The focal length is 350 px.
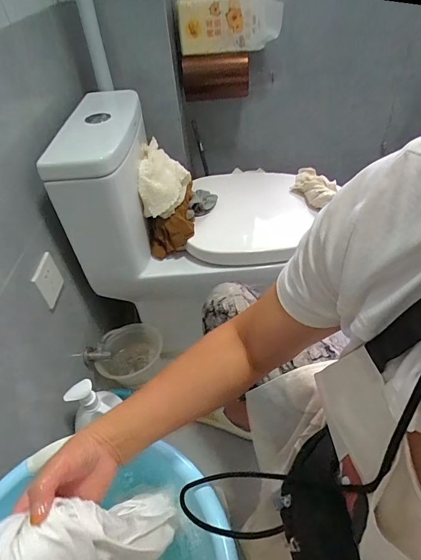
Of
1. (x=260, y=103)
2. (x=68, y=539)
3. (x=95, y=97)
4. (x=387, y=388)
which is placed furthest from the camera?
(x=260, y=103)

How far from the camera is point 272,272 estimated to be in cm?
89.4

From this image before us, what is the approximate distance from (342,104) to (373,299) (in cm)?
143.8

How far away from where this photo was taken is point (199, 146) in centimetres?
132.0

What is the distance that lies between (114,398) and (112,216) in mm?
429

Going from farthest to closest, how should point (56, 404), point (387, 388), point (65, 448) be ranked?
point (56, 404), point (65, 448), point (387, 388)

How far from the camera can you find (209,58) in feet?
3.413

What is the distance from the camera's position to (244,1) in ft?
3.203

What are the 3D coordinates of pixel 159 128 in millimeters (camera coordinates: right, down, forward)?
(-173, -515, 1185)

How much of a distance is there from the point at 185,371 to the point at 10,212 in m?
0.538

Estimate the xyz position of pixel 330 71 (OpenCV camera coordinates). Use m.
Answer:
(0.447, -0.777, 1.302)

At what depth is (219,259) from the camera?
822mm

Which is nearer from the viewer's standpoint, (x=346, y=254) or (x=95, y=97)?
(x=346, y=254)

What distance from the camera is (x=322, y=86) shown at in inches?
52.53

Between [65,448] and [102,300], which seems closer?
[65,448]

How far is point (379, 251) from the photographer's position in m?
0.238

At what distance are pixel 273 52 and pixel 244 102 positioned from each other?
0.168 m

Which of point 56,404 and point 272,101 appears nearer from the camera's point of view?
point 56,404

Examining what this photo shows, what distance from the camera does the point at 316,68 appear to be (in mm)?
1261

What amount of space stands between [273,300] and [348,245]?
15.3 centimetres

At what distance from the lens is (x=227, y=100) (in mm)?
1154

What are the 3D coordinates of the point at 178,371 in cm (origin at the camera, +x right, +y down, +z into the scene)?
(-3.7, 10.6, 40.9)

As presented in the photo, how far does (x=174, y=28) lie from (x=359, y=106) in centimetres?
85.1
